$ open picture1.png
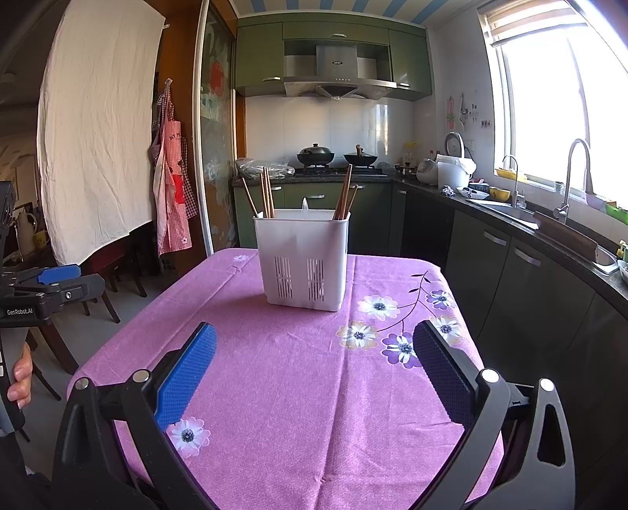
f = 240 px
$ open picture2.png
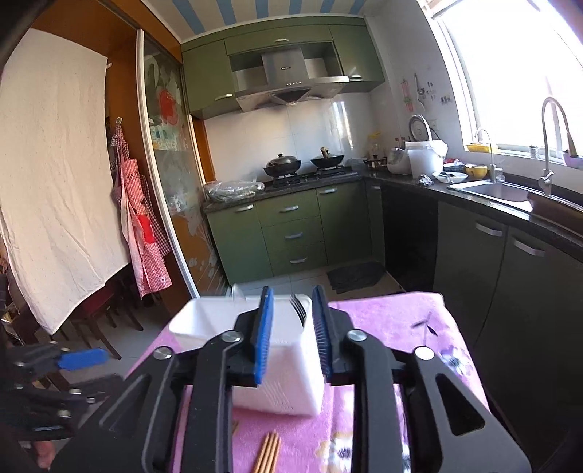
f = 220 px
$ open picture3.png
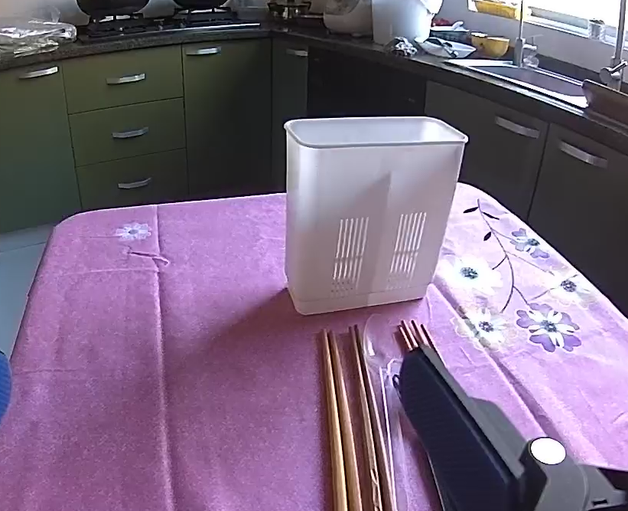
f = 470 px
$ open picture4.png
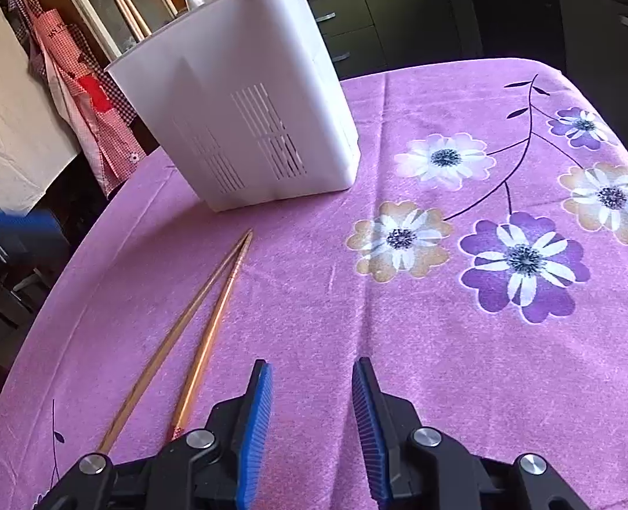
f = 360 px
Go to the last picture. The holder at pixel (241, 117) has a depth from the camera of 22.2 centimetres.
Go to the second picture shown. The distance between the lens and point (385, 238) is 153.6 centimetres.
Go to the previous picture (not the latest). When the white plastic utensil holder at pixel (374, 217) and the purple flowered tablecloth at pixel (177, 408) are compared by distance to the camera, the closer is the purple flowered tablecloth.
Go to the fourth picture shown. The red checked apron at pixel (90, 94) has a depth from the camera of 99.0 centimetres.
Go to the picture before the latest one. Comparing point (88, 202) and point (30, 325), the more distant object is point (88, 202).
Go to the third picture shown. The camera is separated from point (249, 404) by 32.8 centimetres.
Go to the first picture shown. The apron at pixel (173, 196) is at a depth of 116.6 centimetres.
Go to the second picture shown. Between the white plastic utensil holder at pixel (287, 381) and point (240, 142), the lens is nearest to the white plastic utensil holder at pixel (287, 381).
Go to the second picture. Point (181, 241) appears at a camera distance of 125.9 centimetres.
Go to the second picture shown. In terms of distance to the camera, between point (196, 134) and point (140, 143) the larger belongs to point (196, 134).
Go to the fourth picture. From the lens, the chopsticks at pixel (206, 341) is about 20.4 centimetres away.
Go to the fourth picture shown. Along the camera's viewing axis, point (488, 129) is 25.2 centimetres out.
